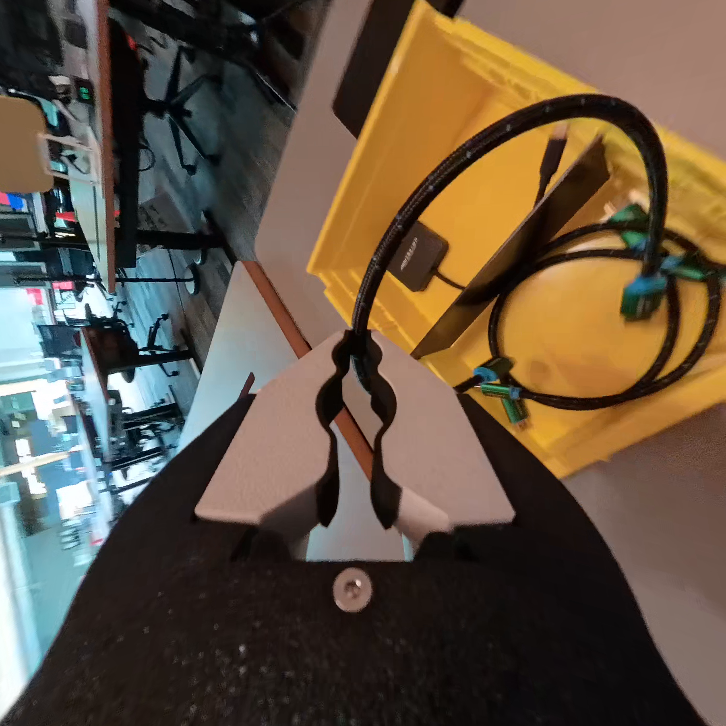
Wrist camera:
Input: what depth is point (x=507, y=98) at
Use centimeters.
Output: 26 centimeters
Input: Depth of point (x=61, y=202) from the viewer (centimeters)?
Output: 298 centimeters
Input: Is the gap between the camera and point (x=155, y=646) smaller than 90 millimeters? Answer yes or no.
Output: yes
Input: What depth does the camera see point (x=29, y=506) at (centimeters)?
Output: 442 centimeters
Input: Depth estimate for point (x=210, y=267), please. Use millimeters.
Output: 2446 millimeters
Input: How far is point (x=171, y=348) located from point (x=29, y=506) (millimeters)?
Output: 3540 millimeters
